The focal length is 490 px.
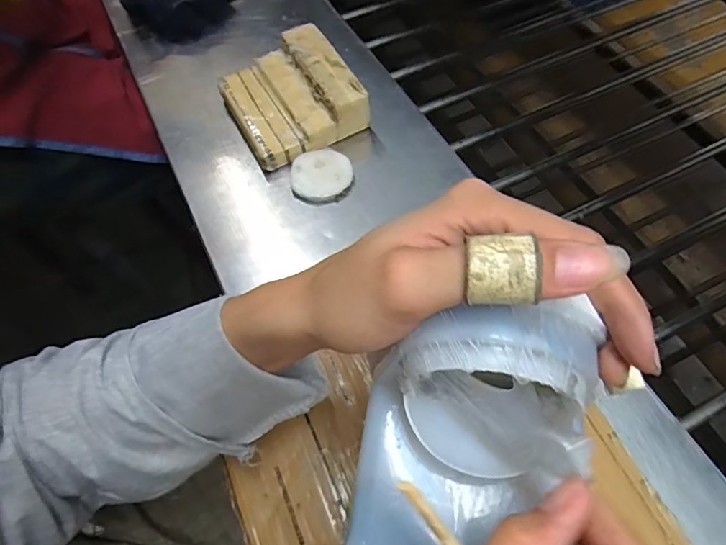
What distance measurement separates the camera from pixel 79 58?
1.737ft

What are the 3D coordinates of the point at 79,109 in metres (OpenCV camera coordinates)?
(-0.296, -0.171, 0.514)

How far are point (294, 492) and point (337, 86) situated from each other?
336 millimetres

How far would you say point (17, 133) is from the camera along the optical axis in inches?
18.68

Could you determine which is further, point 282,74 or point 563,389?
point 282,74

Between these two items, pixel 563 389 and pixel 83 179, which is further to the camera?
pixel 83 179

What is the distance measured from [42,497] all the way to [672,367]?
2.283 feet

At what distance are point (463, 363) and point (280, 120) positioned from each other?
0.35 meters

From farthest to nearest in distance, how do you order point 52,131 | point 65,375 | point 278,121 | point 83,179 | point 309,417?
point 83,179
point 52,131
point 278,121
point 309,417
point 65,375

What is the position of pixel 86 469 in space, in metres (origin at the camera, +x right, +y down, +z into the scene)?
(-0.141, 0.100, 0.252)

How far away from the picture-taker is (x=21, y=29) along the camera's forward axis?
47.0 cm

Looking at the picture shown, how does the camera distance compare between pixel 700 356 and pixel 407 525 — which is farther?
pixel 700 356

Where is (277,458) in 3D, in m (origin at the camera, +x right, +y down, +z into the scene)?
(-0.056, 0.122, 0.323)

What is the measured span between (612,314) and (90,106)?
55.4 cm

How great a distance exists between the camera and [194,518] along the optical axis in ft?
1.39

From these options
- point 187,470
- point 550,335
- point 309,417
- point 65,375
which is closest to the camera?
point 550,335

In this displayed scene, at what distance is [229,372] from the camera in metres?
0.22

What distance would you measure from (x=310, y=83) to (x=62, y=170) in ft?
0.95

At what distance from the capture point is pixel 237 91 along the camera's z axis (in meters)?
0.47

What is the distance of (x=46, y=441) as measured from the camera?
0.25 metres

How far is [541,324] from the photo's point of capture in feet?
0.51

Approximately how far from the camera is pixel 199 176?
0.45 meters

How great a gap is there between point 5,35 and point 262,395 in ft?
1.46
